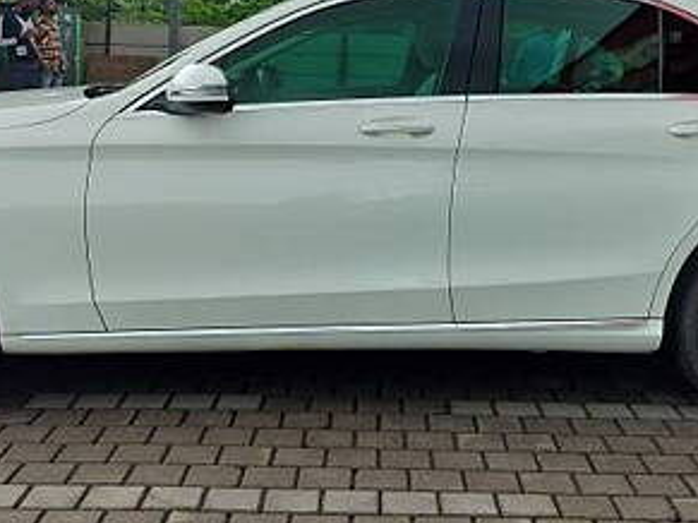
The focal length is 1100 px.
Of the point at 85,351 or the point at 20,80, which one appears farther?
the point at 20,80

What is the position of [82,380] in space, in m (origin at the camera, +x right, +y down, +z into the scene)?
(-1.04, 0.46, 4.44)

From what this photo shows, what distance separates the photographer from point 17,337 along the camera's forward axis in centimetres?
391

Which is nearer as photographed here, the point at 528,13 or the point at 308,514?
the point at 308,514

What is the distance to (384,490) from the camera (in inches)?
134

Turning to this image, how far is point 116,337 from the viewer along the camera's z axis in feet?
12.9

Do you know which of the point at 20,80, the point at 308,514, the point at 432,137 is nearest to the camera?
the point at 308,514

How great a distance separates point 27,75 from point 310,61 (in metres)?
11.6

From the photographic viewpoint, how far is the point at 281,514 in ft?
10.6

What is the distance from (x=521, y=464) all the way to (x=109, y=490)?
4.23 feet

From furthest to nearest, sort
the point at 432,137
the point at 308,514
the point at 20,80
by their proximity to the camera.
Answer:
1. the point at 20,80
2. the point at 432,137
3. the point at 308,514

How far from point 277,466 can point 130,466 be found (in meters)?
0.46

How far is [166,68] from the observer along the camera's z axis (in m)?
3.96

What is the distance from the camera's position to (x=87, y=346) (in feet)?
12.9

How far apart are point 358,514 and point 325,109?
139cm

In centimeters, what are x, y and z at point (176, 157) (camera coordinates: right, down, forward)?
(-59, -36, 382)

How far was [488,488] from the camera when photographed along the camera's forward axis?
11.2ft

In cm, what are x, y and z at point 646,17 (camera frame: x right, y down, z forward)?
(110, -90, 396)

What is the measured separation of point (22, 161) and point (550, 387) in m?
2.17

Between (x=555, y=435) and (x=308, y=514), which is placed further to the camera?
(x=555, y=435)

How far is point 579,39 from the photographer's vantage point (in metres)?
3.95

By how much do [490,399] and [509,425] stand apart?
29 cm

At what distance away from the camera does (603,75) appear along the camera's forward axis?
12.9ft
